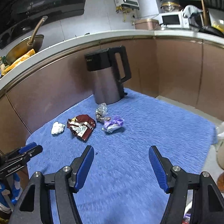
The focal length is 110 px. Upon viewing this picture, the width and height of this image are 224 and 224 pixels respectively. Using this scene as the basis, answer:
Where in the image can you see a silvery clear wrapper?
(102, 112)

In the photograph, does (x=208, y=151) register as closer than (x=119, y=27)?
Yes

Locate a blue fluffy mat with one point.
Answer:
(158, 124)

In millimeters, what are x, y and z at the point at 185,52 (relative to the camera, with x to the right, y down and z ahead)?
(591, -518, 630)

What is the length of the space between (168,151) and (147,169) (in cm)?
7.4

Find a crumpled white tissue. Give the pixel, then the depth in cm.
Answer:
[58,128], 39.0 cm

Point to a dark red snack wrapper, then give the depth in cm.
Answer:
(81, 126), 36.1 cm

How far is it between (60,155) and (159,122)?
1.121 feet

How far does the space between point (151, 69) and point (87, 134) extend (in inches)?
34.00

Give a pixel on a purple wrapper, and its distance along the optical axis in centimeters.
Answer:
(113, 124), 32.9 centimeters

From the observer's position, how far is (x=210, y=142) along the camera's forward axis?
20.0cm

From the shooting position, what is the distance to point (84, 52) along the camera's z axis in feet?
1.635

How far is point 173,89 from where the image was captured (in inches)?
36.76

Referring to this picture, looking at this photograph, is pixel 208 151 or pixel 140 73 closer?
pixel 208 151

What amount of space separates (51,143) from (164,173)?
416mm

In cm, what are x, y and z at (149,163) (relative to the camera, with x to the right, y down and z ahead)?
(8.8, 12.1, 22.1)

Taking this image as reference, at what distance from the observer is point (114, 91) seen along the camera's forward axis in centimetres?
46.2

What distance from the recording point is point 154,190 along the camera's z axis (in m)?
0.163

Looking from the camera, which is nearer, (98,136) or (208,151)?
(208,151)

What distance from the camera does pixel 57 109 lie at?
20.64 inches

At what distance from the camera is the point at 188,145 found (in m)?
0.223

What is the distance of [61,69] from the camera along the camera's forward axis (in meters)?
0.462
